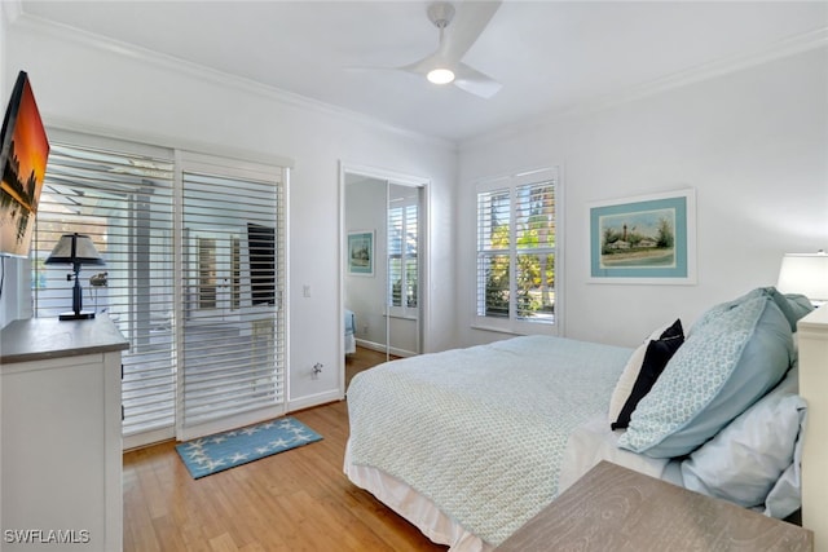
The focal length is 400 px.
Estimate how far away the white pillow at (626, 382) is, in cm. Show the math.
Edge pixels: (648, 339), (609, 423)
Actual size: about 36.3 cm
Size in the image = sqrt((648 - 609)^2 + (423 - 339)^2) = 93 px
Distance from the camera = focal length * actual size / size in the image = 400 * 36.3 / 93 = 156.1 cm
